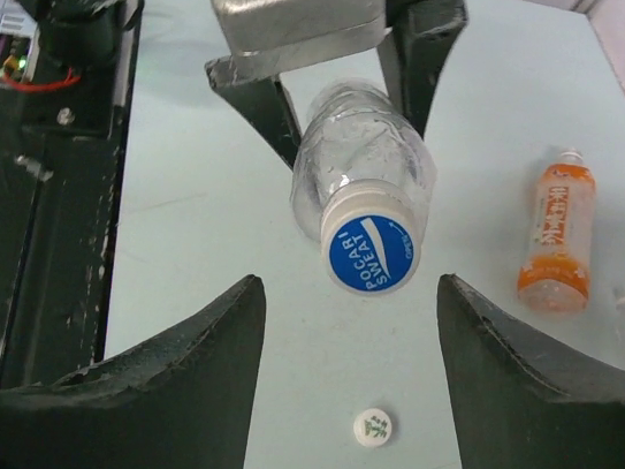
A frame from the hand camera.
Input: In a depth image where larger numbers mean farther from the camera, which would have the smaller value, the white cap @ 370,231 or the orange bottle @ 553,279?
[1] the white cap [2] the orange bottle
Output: 1
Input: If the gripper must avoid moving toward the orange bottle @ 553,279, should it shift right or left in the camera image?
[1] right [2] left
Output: 2
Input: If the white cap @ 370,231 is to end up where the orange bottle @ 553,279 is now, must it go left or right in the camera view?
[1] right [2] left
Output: 1
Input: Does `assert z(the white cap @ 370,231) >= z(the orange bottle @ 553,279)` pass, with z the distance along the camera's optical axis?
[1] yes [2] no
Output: 2
